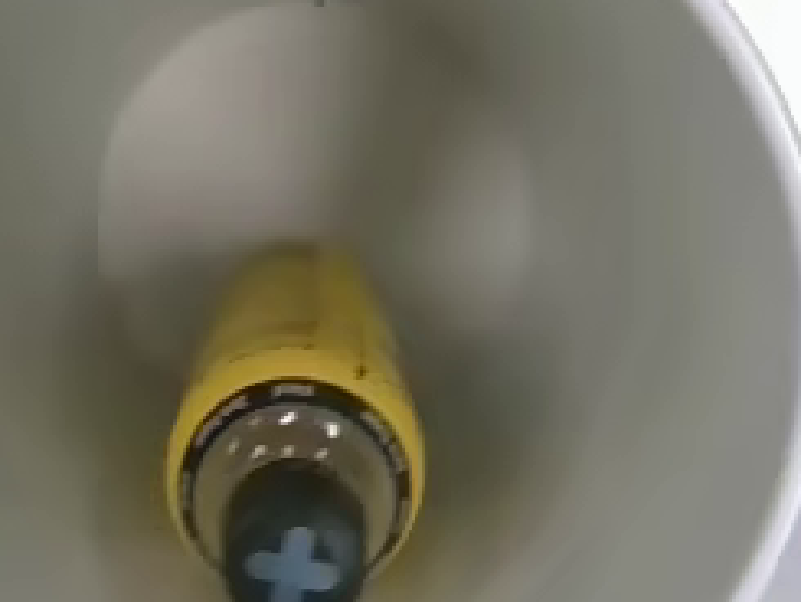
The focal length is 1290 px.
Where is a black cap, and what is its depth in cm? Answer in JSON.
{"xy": [286, 544], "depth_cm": 24.8}
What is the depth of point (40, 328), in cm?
38.4
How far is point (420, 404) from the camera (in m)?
0.45
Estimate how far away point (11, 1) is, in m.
0.29
